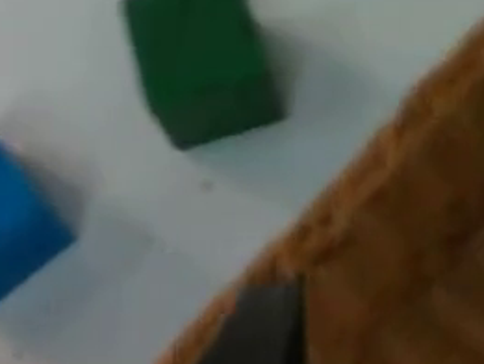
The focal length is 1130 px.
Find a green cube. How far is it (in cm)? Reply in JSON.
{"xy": [199, 52], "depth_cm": 42.8}
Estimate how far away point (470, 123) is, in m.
0.409
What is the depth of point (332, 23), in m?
0.487
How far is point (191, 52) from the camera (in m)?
0.428
